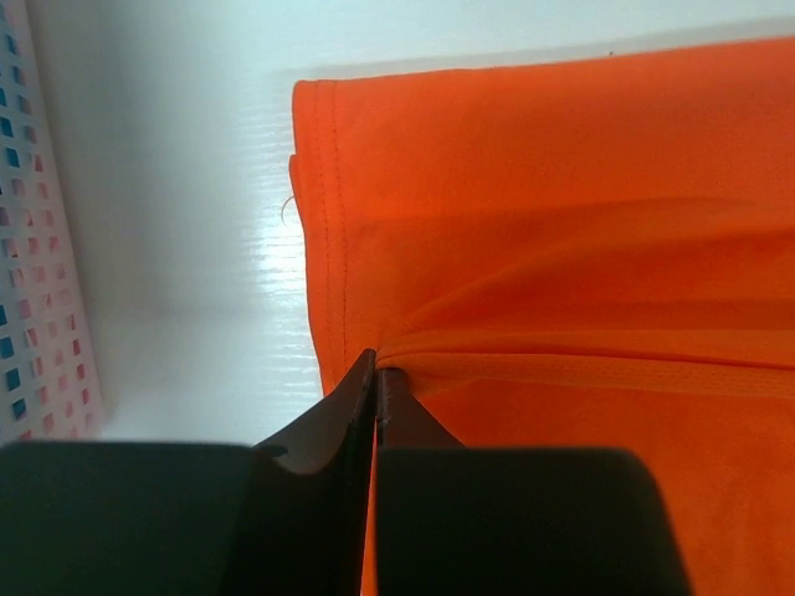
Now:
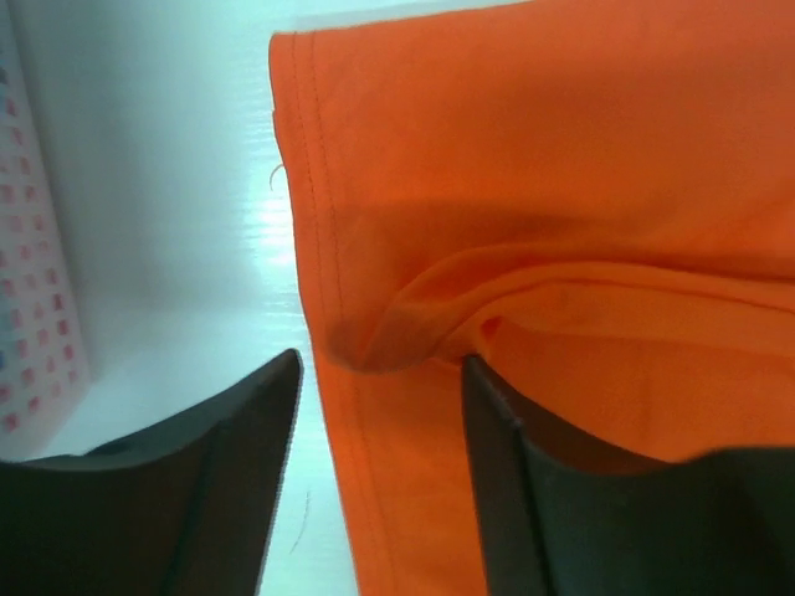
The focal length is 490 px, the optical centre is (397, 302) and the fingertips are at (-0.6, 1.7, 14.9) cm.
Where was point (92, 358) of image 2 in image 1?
[102, 375]
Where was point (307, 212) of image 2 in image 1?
[319, 240]
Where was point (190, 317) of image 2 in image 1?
[200, 335]
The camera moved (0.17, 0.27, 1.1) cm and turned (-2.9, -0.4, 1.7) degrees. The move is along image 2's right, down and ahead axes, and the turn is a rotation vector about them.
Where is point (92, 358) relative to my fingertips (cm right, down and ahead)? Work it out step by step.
Match in image 1: (102, 375)
Lens distortion: small
Without the rotation = (102, 375) rotated by (2.9, 0.4, -1.7) degrees = (110, 358)
Parallax in x = 110 - 92 = 18 px
Pixels from centre = 110 - 397 = -287 px
Depth = (focal length * move right - pixels from centre * move ahead) / parallax = (490 * 0.17 - (-287) * 1.1) / 18 = (83.3 - (-315.7)) / 18 = 399 / 18 = 22.2 cm
Right of the camera: about -14.0 cm
Down from the camera: about 2.6 cm
From the fingertips = (right, down, depth) - fingertips = (-14.0, 2.6, 22.2) - (-0.6, 1.7, 14.9) = (-13.4, 0.9, 7.3) cm
Between the fingers? no
